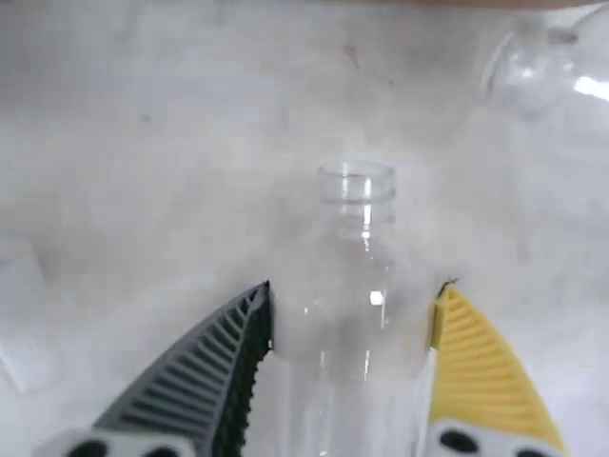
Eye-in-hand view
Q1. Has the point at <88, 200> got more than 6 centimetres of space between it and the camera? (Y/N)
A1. Y

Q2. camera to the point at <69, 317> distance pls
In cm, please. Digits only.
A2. 14.2

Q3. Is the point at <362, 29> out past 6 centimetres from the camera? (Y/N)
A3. Y

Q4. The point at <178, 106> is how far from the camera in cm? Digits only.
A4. 12.2

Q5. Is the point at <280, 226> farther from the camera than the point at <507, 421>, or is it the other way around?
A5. point at <280, 226>

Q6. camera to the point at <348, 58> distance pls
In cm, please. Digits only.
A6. 11.9

